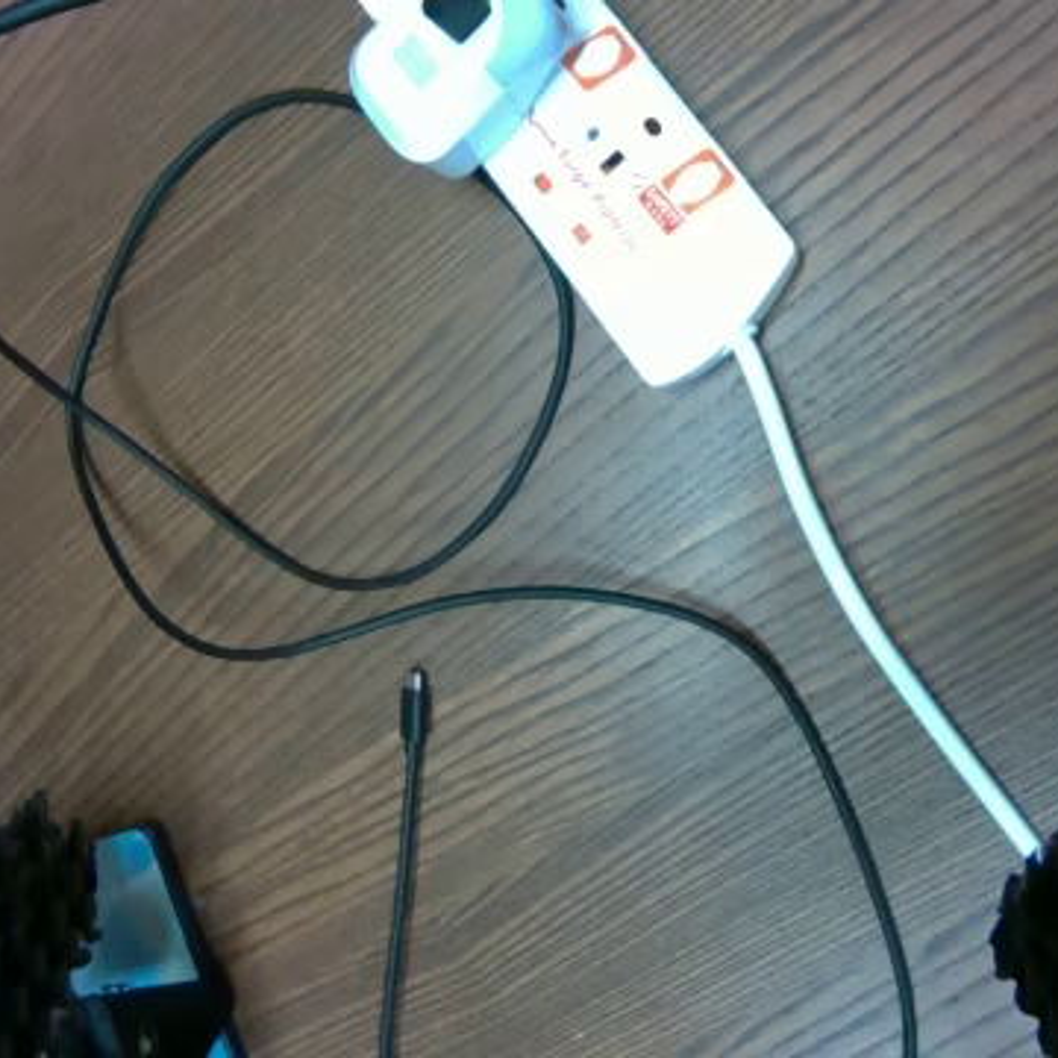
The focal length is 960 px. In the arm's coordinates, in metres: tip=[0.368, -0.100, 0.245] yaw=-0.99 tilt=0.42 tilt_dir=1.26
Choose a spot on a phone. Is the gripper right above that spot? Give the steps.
Phone: pixel (154, 988)
Where the gripper would land: (768, 552)
Error right in the picture ≈ -0.234 m
Error up in the picture ≈ -0.183 m
Picture right, in the arm's axes = (cos(yaw), sin(yaw)) = (cos(-0.99), sin(-0.99)) = (0.549, -0.836)
Picture up, in the arm's axes = (-sin(yaw), cos(yaw)) = (0.836, 0.549)
Move = error right * picture right + error up * picture up = -0.234 * (0.549, -0.836) + (-0.183) * (0.836, 0.549) = (-0.281, 0.095) m
New position = tip + move = (0.368, -0.100) + (-0.281, 0.095) = (0.087, -0.005) m
Length of the move = sqrt((-0.281)^2 + 0.095^2) = 0.297 m
Lined up (within 0.02 m)? 0.297 >= 0.02, so no
